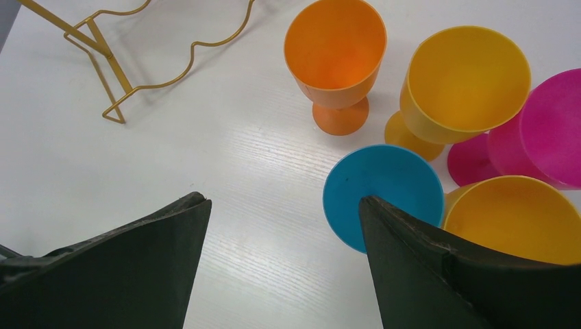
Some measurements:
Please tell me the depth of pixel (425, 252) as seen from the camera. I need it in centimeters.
It's about 8.0 cm away.
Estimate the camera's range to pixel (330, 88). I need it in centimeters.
33.2 cm from the camera.
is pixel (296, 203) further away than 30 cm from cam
Yes
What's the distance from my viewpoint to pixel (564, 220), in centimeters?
19.3 cm from the camera.
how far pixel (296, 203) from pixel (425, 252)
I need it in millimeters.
It's about 315 mm.
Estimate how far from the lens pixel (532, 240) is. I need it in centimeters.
Approximately 21.4 cm.
